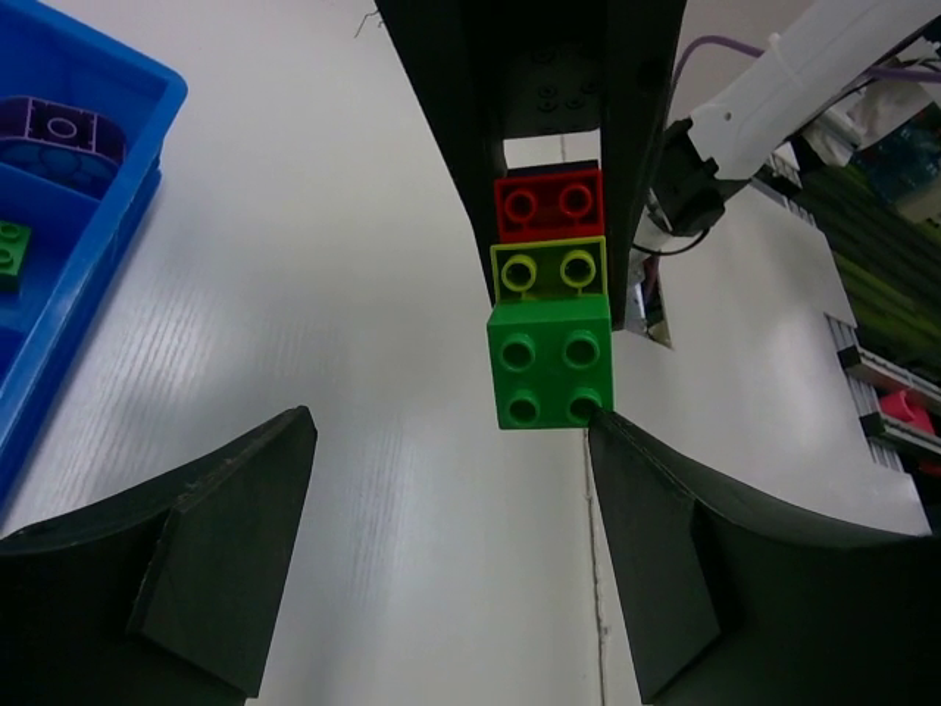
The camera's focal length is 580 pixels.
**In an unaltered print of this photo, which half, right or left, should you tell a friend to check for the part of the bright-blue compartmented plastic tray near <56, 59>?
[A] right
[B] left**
B

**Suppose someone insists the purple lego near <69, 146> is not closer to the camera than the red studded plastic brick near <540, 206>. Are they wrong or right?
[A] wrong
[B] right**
B

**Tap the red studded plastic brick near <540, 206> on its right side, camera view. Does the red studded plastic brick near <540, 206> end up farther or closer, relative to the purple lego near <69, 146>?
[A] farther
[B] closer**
B

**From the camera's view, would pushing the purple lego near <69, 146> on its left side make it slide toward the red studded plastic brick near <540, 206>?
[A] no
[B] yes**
B

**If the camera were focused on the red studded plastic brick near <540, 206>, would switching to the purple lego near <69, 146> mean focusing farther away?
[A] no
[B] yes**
B

